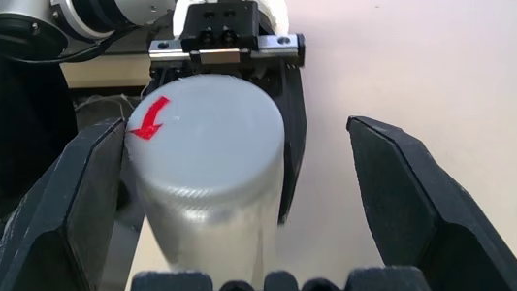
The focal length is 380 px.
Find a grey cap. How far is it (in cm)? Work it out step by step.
Location: (203, 133)
Edge pixels: (126, 141), (283, 141)
Apparent size = 283 - 126 = 157 px
Physical size ~ 4.9 cm
Depth = focal length * physical size / apparent size = 380 * 4.9 / 157 = 11.9 cm
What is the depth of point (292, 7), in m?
0.516
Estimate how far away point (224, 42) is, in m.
0.172
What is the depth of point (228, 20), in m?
0.176
